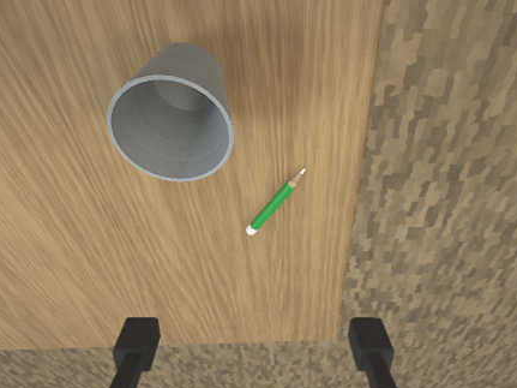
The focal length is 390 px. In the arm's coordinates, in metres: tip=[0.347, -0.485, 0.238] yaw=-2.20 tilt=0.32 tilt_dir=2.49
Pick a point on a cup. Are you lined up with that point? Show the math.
Cup: at (173, 115)
Going straight down, the gripper lands at: (259, 45)
Offset right in the image ≈ -0.072 m
Offset up in the image ≈ -0.055 m
Image right, in the arm's axes = (cos(yaw), sin(yaw)) = (cos(-2.20), sin(-2.20)) = (-0.589, -0.808)
Image up, in the arm's axes = (-sin(yaw), cos(yaw)) = (0.808, -0.589)
Move = offset right × image right + offset up × image up = -0.072 × (-0.589, -0.808) + (-0.055) × (0.808, -0.589) = (-0.002, 0.091) m
Goal = tip + move = (0.347, -0.485) + (-0.002, 0.091) = (0.345, -0.394) m
Length of the move = √((-0.002)² + 0.091²) = 0.091 m
Lined up (within 0.02 m)? 0.091 ≥ 0.02, so no
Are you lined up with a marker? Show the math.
Marker: at (274, 203)
Going straight down, the gripper lands at: (259, 45)
Offset right in the image ≈ 0.017 m
Offset up in the image ≈ -0.159 m
Image right, in the arm's axes = (cos(yaw), sin(yaw)) = (cos(-2.20), sin(-2.20)) = (-0.589, -0.808)
Image up, in the arm's axes = (-sin(yaw), cos(yaw)) = (0.808, -0.589)
Move = offset right × image right + offset up × image up = 0.017 × (-0.589, -0.808) + (-0.159) × (0.808, -0.589) = (-0.138, 0.080) m
Goal = tip + move = (0.347, -0.485) + (-0.138, 0.080) = (0.209, -0.405) m
Length of the move = √((-0.138)² + 0.080²) = 0.160 m
Lined up (within 0.02 m)? 0.160 ≥ 0.02, so no
